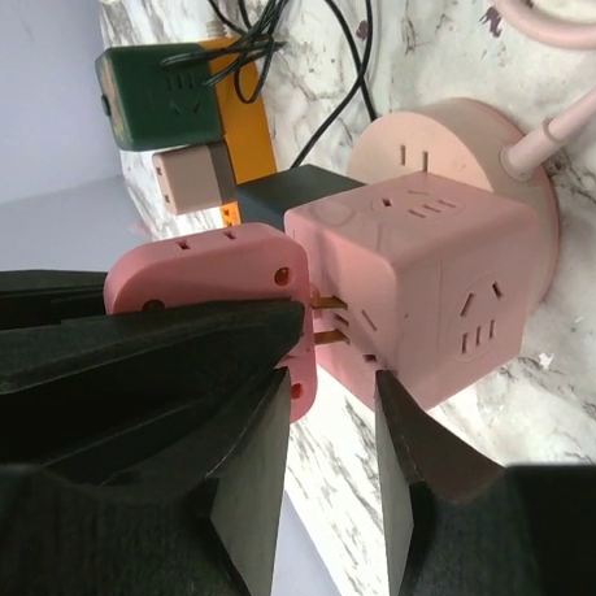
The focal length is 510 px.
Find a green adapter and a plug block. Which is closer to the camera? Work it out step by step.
Green adapter: pixel (160, 107), depth ≈ 29.9 cm
Plug block: pixel (425, 253), depth ≈ 13.8 cm
Compare the depths: 13.8 < 29.9
Answer: plug block
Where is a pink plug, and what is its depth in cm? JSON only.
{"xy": [243, 262], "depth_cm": 13.8}
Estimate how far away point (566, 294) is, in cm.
19.4
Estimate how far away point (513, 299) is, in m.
0.166
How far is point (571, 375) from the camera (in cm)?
20.7
